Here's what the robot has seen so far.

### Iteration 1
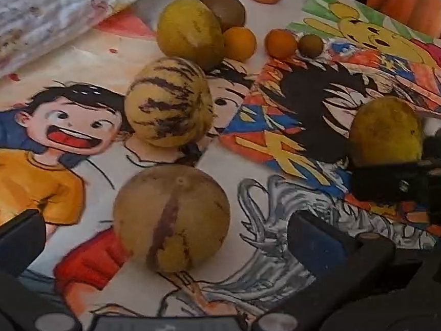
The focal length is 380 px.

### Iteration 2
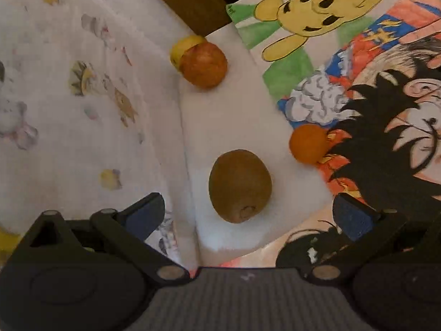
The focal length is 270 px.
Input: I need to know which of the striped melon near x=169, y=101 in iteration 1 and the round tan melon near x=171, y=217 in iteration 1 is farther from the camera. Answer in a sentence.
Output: As for the striped melon near x=169, y=101 in iteration 1 and the round tan melon near x=171, y=217 in iteration 1, the farther away is the striped melon.
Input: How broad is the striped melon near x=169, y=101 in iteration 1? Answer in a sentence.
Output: The physical width of the striped melon near x=169, y=101 in iteration 1 comes out to 5.0 centimetres.
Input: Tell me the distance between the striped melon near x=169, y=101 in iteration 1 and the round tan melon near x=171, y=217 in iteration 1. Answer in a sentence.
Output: Taking depth into account, the striped melon near x=169, y=101 in iteration 1 and the round tan melon near x=171, y=217 in iteration 1 are 7.5 centimetres apart.
